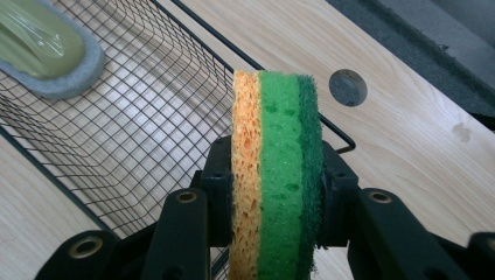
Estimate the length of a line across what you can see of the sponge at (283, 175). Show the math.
Real span ≈ 2.6 cm
Edge pixels: (233, 174), (318, 176)
Apparent span = sqrt((318 - 233)^2 + (176 - 174)^2) = 85 px
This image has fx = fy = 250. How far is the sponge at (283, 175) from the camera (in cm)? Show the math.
Distance from the camera = focal length * real span / apparent span = 250 * 2.6 / 85 = 7.6 cm
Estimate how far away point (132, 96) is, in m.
0.264
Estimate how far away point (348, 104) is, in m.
0.303
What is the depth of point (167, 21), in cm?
28.7
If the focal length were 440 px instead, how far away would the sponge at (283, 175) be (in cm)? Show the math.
Distance from the camera = focal length * real span / apparent span = 440 * 2.6 / 85 = 13.5 cm
